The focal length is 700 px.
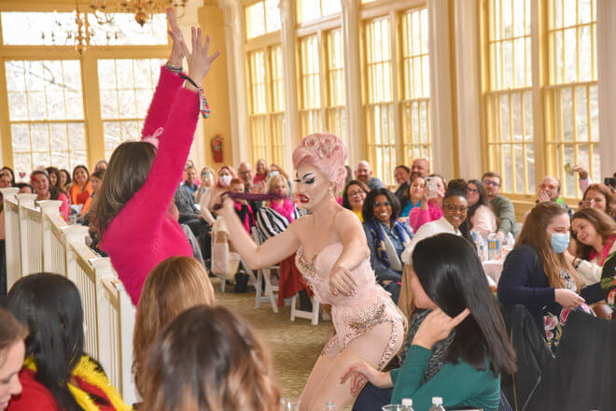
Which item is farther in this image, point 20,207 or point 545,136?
point 545,136

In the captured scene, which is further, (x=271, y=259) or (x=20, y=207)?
(x=20, y=207)

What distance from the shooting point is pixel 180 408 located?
1060mm

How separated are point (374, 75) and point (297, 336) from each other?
601cm

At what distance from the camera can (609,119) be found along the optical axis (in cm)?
698

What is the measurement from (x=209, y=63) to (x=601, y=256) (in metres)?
3.54

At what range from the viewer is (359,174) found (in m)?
9.43

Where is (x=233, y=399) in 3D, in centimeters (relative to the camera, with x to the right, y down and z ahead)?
(-11, 30, 107)

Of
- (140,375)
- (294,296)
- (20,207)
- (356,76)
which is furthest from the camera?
(356,76)

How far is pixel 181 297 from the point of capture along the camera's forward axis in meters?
1.81

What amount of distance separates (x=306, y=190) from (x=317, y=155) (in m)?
0.14

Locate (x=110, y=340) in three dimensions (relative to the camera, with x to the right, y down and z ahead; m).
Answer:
(-0.86, 0.59, 3.03)

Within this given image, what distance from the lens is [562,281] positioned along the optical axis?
377 centimetres

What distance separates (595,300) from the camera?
3986 mm

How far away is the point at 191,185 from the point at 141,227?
1008 cm

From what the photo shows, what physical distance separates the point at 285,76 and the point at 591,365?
1098 cm

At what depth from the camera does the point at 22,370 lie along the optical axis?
1718 mm

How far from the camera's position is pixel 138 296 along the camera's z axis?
7.14 feet

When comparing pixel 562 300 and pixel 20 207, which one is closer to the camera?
pixel 562 300

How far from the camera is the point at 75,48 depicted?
12.4 meters

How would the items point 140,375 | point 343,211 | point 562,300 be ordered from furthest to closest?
point 562,300 > point 343,211 > point 140,375

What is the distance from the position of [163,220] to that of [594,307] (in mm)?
3308

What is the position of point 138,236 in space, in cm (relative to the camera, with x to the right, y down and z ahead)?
(-49, 9, 200)
